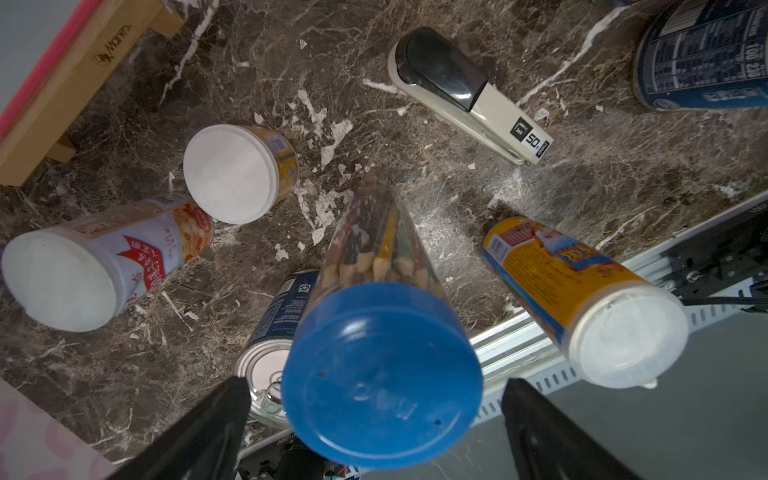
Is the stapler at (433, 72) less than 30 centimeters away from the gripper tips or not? yes
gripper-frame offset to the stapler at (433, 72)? right by 4.1 centimeters, up by 10.1 centimeters and forward by 15.9 centimeters
